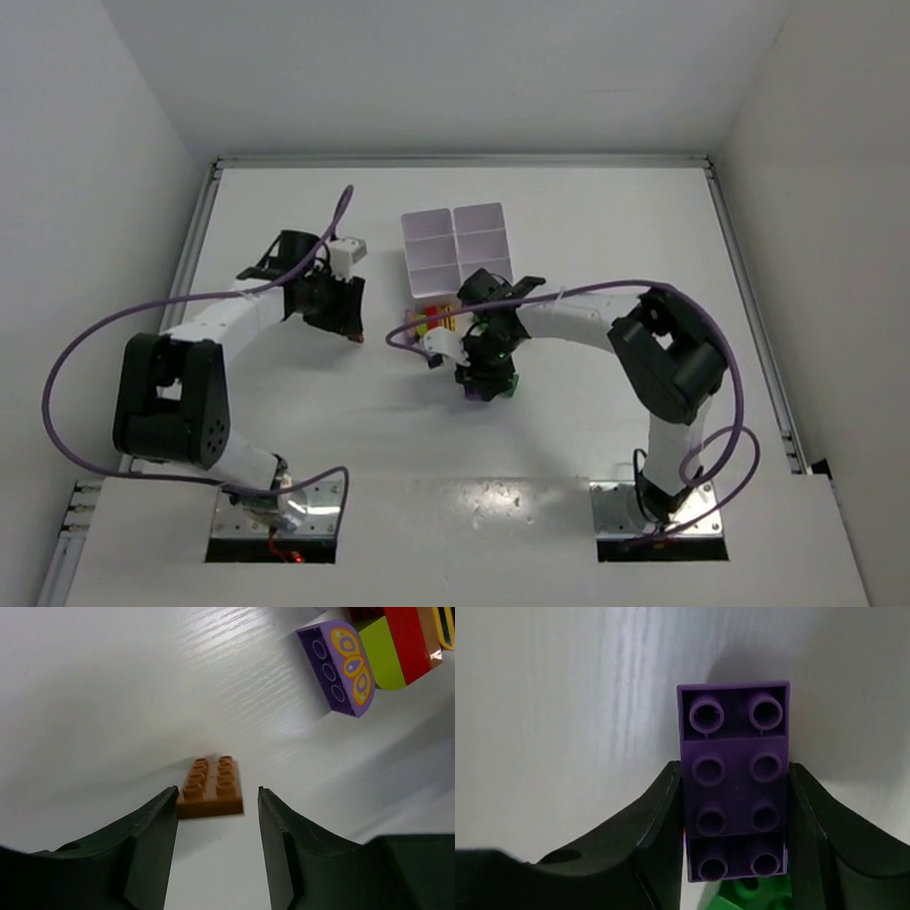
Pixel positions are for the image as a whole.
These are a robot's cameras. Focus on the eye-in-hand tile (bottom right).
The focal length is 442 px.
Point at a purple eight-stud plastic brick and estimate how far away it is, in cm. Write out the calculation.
Position in the image: (735, 759)
Edge pixels: (733, 684), (738, 877)
Apparent size = sqrt((738 - 733)**2 + (877 - 684)**2) = 193 px
Real size ~ 5.7 cm
Depth = focal length * real size / apparent size = 442 * 5.7 / 193 = 13.1 cm
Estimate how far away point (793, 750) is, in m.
0.15
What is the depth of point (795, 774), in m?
0.13
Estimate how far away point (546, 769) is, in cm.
16.9
